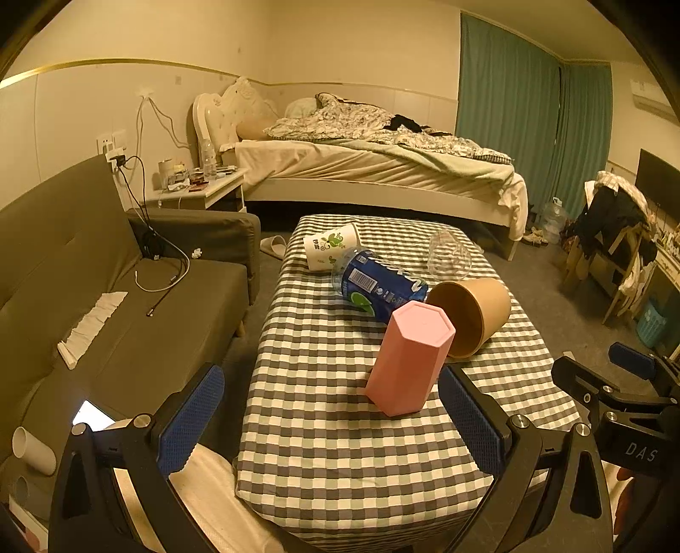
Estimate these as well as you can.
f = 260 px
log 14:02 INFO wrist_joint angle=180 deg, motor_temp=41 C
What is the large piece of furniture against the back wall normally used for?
It is normally used for sleeping on.

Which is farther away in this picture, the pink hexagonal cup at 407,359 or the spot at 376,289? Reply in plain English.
Comparing the spot at 376,289 and the pink hexagonal cup at 407,359, the more distant object is the spot at 376,289.

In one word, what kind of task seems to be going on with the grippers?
Grasping

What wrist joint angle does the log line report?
The log line reports a wrist joint angle of 180 degrees.

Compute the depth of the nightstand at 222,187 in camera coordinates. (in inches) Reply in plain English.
The range from the camera to the nightstand at 222,187 is 42.6 in.

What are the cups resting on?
A checked tablecloth

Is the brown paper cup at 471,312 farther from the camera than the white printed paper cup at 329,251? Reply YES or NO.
NO

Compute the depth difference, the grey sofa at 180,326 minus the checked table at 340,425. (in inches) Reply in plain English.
The grey sofa at 180,326 sits deeper in the scene than the checked table at 340,425, by 14.2 in.

